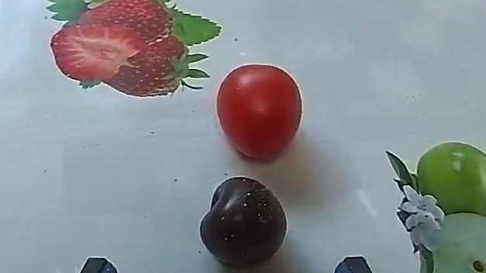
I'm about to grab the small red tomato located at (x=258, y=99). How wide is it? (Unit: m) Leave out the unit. 0.030
